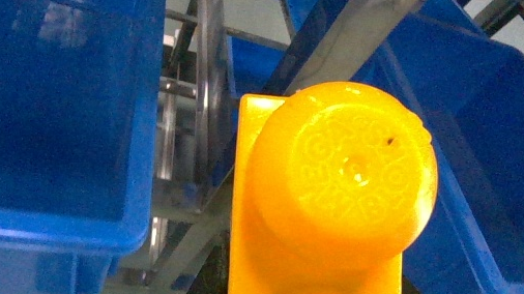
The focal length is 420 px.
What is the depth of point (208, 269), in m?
0.076
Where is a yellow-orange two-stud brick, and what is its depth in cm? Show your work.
Position in the image: (327, 253)
Endpoints: (230, 244), (410, 245)
Apparent size = √((410 − 230)² + (245 − 244)²) = 180 px
True size ≈ 2.9 cm
Distance = focal length × true size / apparent size = 420 × 2.9 / 180 = 6.8 cm
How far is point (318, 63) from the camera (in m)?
0.281
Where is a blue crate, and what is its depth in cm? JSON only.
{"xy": [28, 87], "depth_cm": 50.3}
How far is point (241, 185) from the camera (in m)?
0.074
